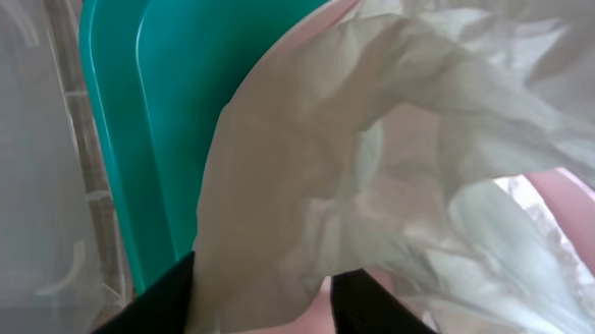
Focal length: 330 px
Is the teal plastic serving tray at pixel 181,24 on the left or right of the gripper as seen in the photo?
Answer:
Left.
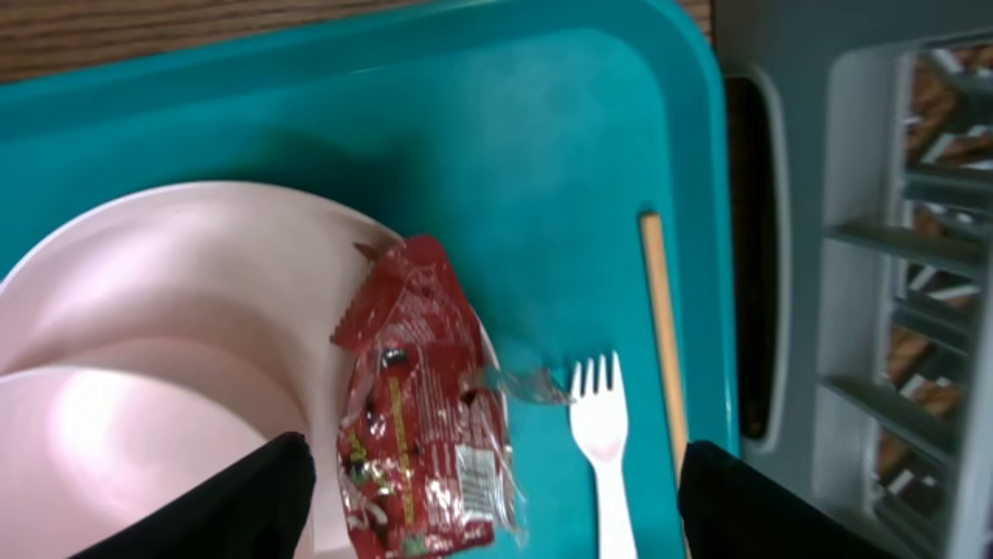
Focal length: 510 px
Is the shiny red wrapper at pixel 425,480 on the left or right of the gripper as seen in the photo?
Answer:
Left.
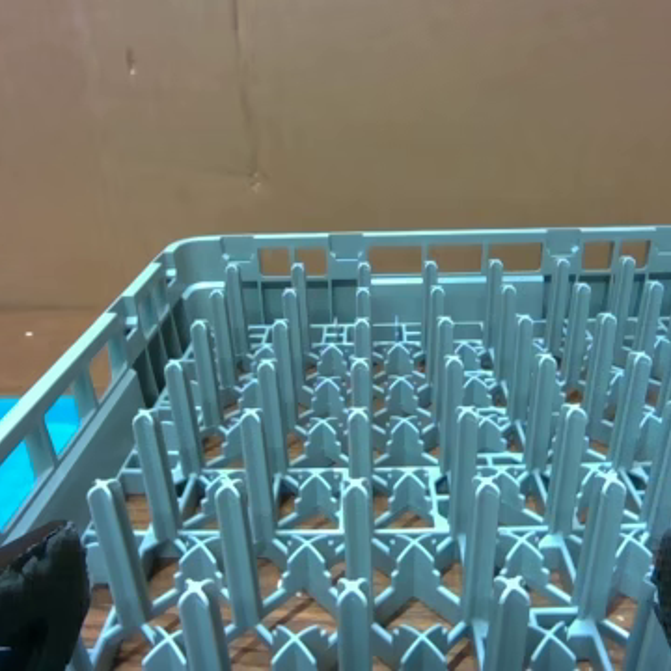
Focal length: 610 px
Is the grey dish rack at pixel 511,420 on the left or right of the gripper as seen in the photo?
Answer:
Right.
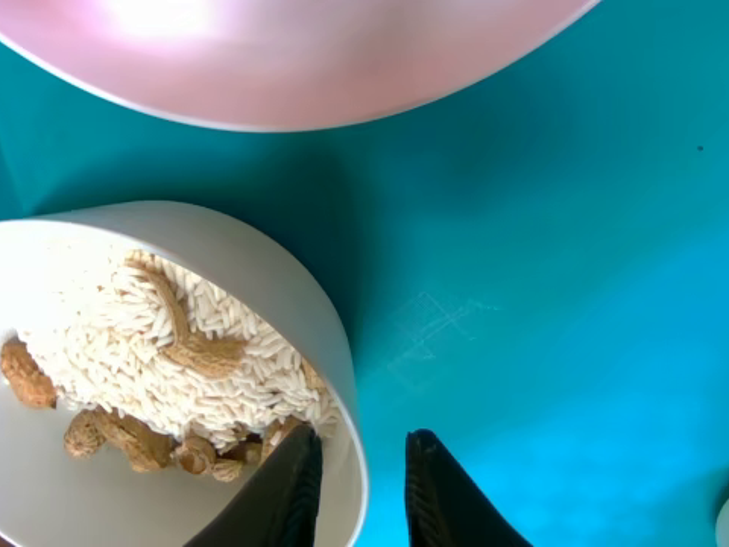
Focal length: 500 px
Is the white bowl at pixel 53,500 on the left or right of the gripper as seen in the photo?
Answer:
Left.
